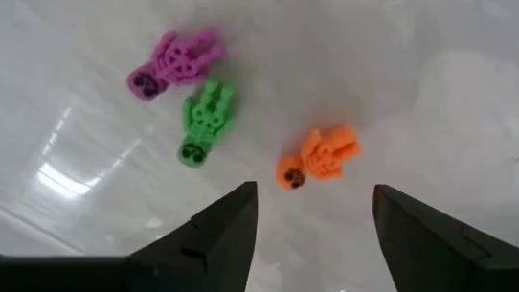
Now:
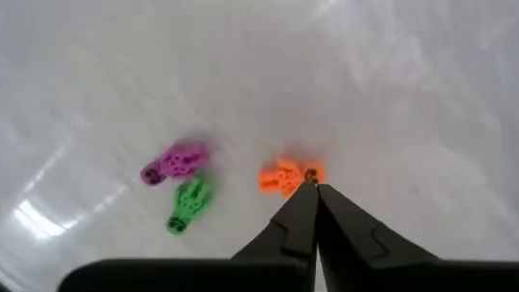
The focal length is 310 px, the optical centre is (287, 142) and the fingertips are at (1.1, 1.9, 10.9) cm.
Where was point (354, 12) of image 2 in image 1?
out of view
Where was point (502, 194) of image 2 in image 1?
out of view
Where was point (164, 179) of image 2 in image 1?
[164, 88]
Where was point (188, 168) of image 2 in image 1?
[196, 65]
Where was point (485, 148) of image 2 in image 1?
out of view
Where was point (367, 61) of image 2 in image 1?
out of view
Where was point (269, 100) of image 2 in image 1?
out of view
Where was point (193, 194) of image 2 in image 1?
[210, 106]
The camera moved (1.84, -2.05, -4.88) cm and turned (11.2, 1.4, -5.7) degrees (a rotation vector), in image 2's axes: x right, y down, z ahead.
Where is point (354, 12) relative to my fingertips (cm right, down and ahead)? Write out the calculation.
In image 1: out of view, so can't triangulate
Depth by eye ≈ 14.4 cm
Right of the camera = (x − centre x) × depth ÷ focal length = (354 − 287) × 14.4 ÷ 310 = 3.1 cm
Down from the camera = (y − centre y) × depth ÷ focal length = (12 − 142) × 14.4 ÷ 310 = -6.0 cm
Offset = (right, down, depth) − fingertips = (3.1, -6.0, 14.4) − (1.1, 1.9, 10.9) = (2.0, -7.9, 3.5) cm
Between the fingers? no
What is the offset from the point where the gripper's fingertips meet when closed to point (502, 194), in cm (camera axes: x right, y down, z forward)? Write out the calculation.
In image 1: out of view, so can't triangulate
Depth by eye ≈ 16.4 cm
Right of the camera = (x − centre x) × depth ÷ focal length = (502 − 287) × 16.4 ÷ 310 = 11.4 cm
Down from the camera = (y − centre y) × depth ÷ focal length = (194 − 142) × 16.4 ÷ 310 = 2.8 cm
Offset = (right, down, depth) − fingertips = (11.4, 2.8, 16.4) − (1.1, 1.9, 10.9) = (10.3, 0.9, 5.5) cm
Between the fingers? no
